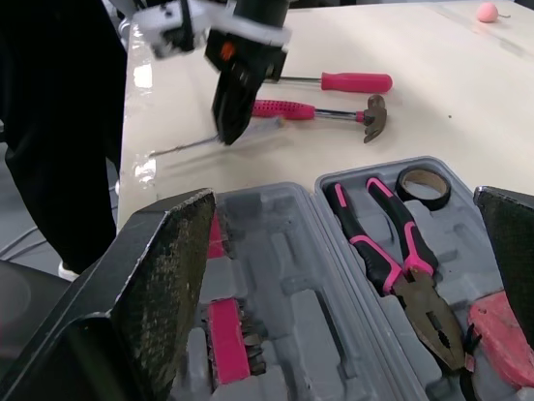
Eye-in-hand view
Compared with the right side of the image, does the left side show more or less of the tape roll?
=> Less.
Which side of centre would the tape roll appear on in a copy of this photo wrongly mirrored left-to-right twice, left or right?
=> Right.
